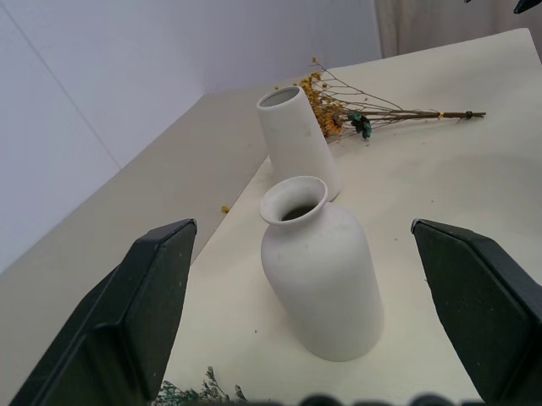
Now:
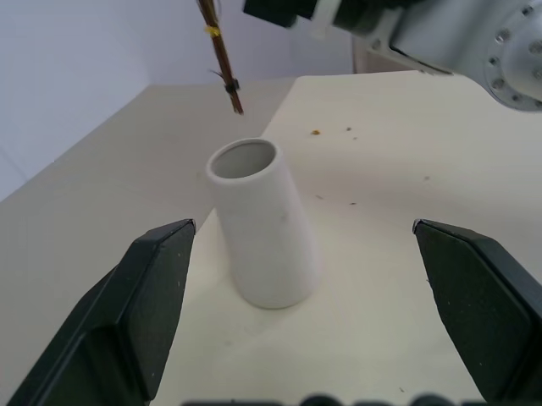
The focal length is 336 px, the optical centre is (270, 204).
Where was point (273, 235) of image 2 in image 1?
[304, 140]
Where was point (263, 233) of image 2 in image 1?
[297, 139]
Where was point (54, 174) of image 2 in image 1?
[135, 159]
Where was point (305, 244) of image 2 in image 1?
[327, 152]
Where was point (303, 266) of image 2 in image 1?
[328, 169]
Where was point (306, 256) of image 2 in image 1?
[329, 162]
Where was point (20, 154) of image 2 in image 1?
[112, 142]
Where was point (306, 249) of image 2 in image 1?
[329, 157]
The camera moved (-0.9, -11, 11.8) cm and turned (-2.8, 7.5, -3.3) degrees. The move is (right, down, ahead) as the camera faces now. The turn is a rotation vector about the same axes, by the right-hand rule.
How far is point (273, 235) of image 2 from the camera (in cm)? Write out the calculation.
Same point in image 1: (304, 140)
Lens distortion: small
Without the rotation = (304, 140) rotated by (2.8, -7.5, 3.3) degrees = (264, 124)
Shift in y = 124 − 235 = -111 px
Pixels from centre = 124 − 204 = -80 px
Depth = (focal length × move down − pixels from centre × move ahead) ÷ shift = (336 × (-11) − (-80) × 11.8) ÷ (-111) = (-3696 − (-944)) ÷ (-111) = -2752 ÷ (-111) = 24.8 cm
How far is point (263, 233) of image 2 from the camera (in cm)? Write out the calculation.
Same point in image 1: (297, 139)
Lens distortion: small
Without the rotation = (297, 139) rotated by (2.8, -7.5, 3.3) degrees = (257, 122)
Shift in y = 122 − 233 = -111 px
Pixels from centre = 122 − 204 = -82 px
Depth = (focal length × move down − pixels from centre × move ahead) ÷ shift = (336 × (-11) − (-82) × 11.8) ÷ (-111) = (-3696 − (-967.6)) ÷ (-111) = -2728.4 ÷ (-111) = 24.6 cm
